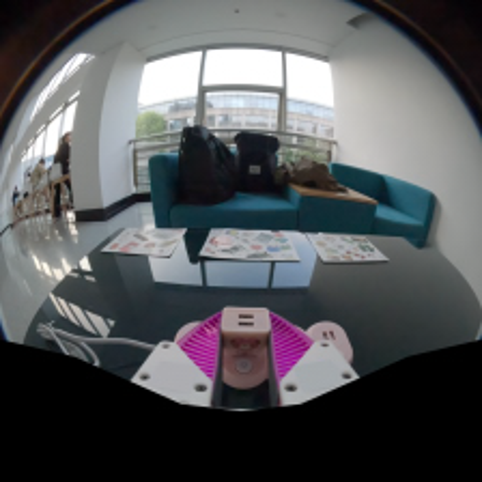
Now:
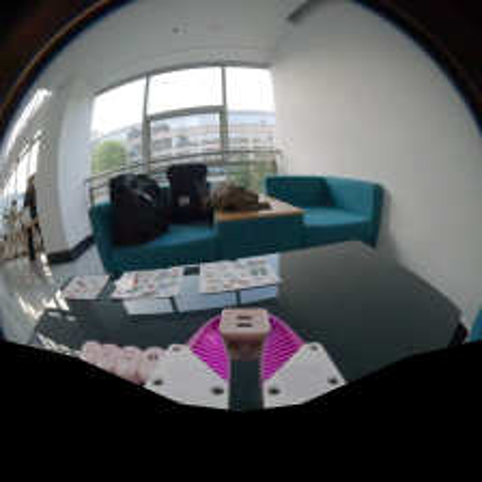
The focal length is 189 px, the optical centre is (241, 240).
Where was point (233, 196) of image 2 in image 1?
[316, 173]
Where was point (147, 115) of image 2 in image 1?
[203, 85]
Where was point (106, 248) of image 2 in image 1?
[164, 205]
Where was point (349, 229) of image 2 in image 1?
[407, 229]
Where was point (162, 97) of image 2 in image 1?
[220, 71]
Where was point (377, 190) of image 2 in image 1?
[432, 199]
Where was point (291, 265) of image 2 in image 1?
[386, 247]
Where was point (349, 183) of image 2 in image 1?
[407, 186]
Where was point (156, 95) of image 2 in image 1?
[212, 68]
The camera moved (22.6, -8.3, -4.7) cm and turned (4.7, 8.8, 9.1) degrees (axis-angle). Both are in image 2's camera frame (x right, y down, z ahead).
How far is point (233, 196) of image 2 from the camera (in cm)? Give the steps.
Same point in image 1: (316, 173)
Lens distortion: too large to triangulate
Depth ≈ 97.4 cm
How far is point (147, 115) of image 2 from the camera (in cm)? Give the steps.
Same point in image 1: (203, 85)
Lens distortion: too large to triangulate
Depth ≈ 228.4 cm
